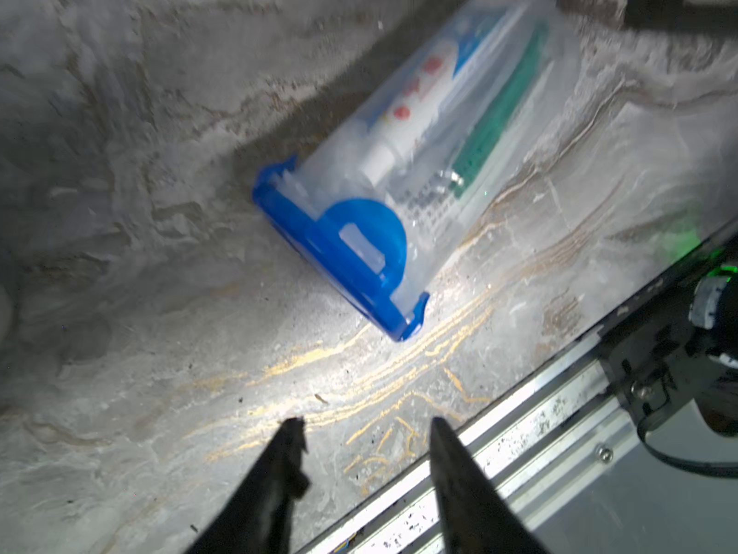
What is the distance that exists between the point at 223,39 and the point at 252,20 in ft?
0.062

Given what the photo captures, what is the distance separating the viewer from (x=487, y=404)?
0.704 ft

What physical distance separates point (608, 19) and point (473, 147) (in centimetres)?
17.0

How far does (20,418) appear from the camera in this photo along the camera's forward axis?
168 millimetres

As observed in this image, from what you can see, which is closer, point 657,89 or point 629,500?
point 657,89

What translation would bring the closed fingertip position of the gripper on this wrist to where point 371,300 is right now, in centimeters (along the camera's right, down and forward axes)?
(0.2, -3.8, 1.7)

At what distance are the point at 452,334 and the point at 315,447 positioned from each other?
109mm

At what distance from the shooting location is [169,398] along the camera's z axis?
0.589 feet

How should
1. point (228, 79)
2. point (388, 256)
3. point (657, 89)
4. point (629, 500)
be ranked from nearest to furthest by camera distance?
1. point (388, 256)
2. point (228, 79)
3. point (657, 89)
4. point (629, 500)

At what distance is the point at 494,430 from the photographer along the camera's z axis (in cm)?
21.7

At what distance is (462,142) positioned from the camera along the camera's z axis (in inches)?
4.96

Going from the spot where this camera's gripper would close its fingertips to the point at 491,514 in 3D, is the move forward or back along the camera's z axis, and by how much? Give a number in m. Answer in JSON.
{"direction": "back", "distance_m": 0.035}

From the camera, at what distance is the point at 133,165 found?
163mm

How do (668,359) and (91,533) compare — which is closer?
(91,533)

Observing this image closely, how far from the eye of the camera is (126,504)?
0.182 metres

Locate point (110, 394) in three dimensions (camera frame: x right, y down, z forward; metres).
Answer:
(-0.145, 0.062, 0.174)

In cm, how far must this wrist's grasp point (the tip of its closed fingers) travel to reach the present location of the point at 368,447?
12.0

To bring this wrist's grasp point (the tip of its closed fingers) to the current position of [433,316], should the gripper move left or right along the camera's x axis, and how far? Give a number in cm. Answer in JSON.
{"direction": "right", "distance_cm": 4.2}

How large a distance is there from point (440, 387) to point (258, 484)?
15.6 cm

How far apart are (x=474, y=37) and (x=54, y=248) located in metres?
0.230

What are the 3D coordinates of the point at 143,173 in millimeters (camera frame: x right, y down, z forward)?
(-123, -53, 165)

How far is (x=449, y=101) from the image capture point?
0.125 meters

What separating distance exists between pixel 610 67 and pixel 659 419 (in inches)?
9.02

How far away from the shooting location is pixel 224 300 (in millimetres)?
179

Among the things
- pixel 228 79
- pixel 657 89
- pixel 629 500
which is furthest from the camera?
pixel 629 500

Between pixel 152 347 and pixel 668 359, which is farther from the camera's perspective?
pixel 668 359

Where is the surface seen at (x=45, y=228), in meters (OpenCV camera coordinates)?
(-0.171, -0.024, 0.160)
